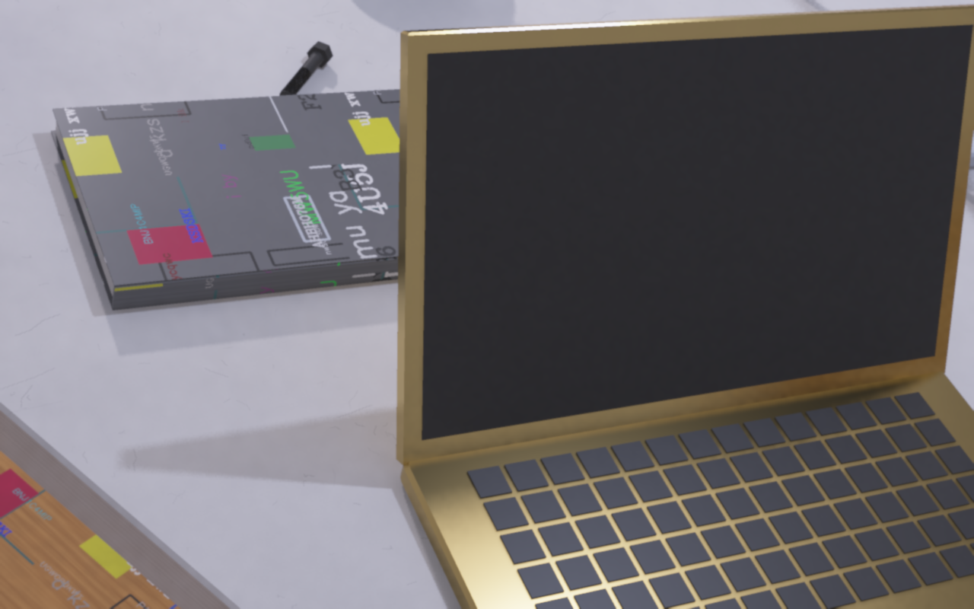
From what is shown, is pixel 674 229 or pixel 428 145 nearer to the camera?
pixel 428 145

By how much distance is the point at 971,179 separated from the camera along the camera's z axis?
1054 millimetres

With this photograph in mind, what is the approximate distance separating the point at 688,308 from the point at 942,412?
0.535ft

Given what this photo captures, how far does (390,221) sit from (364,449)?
0.491 ft

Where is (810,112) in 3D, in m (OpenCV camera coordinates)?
(0.156, -0.092, 0.796)

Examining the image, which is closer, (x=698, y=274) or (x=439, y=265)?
(x=439, y=265)

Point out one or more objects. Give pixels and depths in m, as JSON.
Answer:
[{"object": "book", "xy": [236, 193], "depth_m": 0.855}]

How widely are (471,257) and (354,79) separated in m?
0.28

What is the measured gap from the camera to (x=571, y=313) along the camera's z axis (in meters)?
0.77

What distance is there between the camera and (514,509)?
2.436 feet

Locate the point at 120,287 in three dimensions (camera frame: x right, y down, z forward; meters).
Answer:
(-0.174, -0.008, 0.787)

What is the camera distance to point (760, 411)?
829 mm

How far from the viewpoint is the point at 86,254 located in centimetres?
81.9

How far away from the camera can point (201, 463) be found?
0.74 metres

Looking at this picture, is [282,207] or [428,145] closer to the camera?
[428,145]

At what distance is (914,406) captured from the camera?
2.813 ft

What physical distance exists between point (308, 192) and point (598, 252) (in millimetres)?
182

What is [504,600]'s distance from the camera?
705mm
